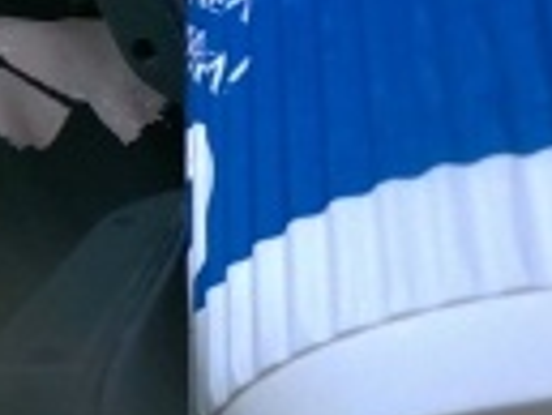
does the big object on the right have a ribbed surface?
Yes, it has ridges running up its side.
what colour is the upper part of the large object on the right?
The upper part is blue.
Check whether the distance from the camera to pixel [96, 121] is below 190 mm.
No.
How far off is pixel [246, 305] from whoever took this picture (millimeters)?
66 mm.
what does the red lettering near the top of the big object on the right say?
The lettering is white, not red, and too cut off to read.
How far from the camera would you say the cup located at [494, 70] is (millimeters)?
62 mm.
